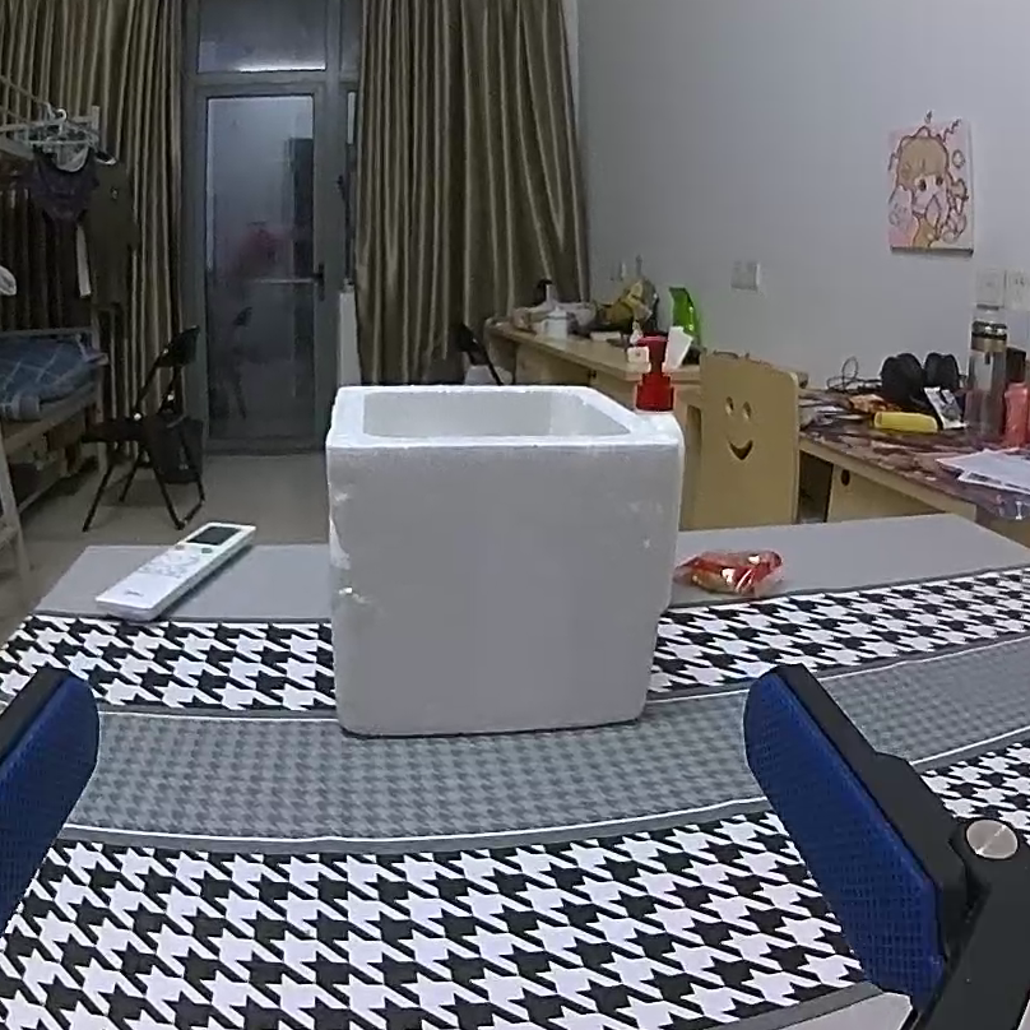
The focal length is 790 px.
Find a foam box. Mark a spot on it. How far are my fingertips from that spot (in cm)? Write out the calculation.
Where the fingertips would meet: pixel (417, 649), depth ~ 13.1 cm
Foam box: pixel (497, 565), depth ~ 37.8 cm
Forward = object depth - fingertip depth = 37.8 - 13.1 = 24.7 cm
Right of the fingertips ~ 3.9 cm
Down from the fingertips ~ 2.4 cm
Distance = sqrt(forward**2 + right**2 + down**2) = sqrt(24.7**2 + 3.9**2 + 2.4**2) = 25.1 cm
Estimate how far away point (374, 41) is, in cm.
367.8
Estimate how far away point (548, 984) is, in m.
0.231
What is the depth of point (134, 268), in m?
3.733
